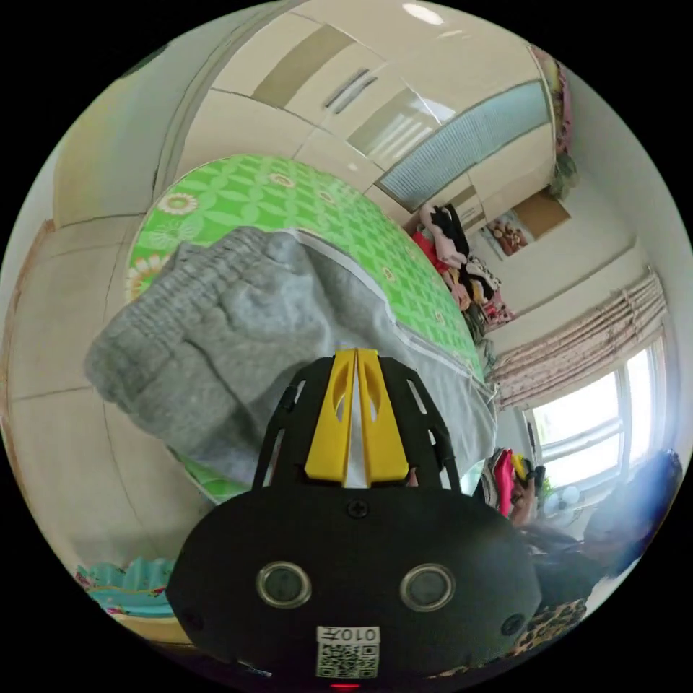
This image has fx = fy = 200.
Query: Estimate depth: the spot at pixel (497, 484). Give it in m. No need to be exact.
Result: 1.04 m
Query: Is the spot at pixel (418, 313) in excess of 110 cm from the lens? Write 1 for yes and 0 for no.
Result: 0
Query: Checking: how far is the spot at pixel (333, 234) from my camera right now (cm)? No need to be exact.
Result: 44 cm
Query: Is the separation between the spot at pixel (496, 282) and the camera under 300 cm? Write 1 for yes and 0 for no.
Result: 1
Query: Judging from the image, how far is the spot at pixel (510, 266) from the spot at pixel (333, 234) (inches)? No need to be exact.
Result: 102 in
